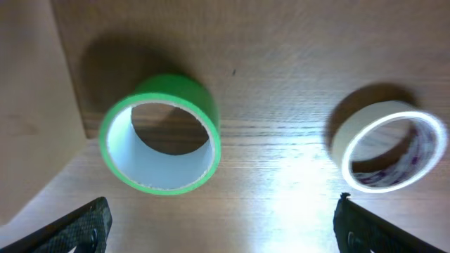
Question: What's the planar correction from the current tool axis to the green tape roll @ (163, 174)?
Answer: 2.1 inches to the left and 2.1 inches down

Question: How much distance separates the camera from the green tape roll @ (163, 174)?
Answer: 8.0 inches

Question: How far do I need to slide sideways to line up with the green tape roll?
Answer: 2.1 inches to the left

